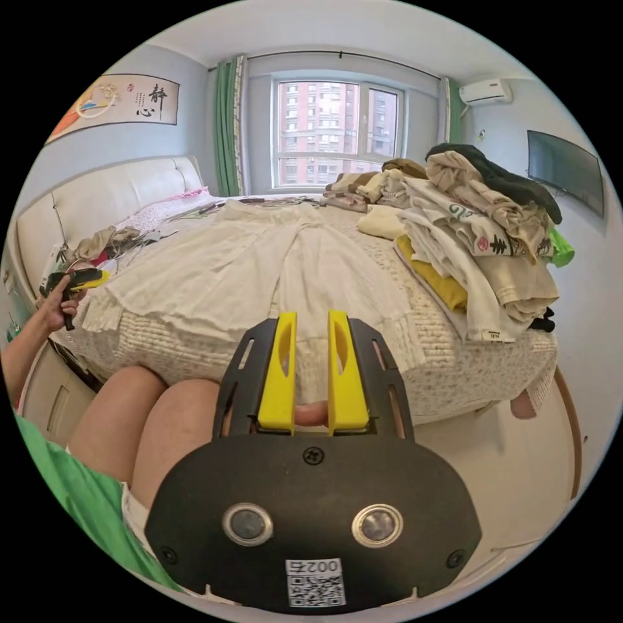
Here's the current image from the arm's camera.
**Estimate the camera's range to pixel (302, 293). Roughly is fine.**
33cm.

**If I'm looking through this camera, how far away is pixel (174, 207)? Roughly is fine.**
129cm.

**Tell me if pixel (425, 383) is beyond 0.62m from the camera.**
No.

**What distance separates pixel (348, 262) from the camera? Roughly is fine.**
43cm.

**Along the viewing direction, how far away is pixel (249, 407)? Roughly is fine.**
6cm.

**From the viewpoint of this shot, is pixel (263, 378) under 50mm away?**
No.

